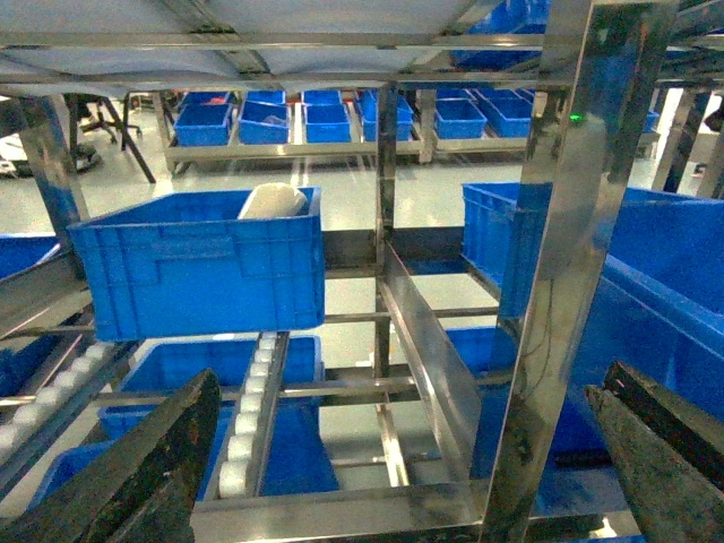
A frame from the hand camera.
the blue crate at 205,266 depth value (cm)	60.0
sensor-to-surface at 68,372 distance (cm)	53.4
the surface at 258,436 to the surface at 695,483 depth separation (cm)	39.0
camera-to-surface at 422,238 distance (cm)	100.9
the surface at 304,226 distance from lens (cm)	58.7
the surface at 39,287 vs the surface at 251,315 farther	surface at 39,287
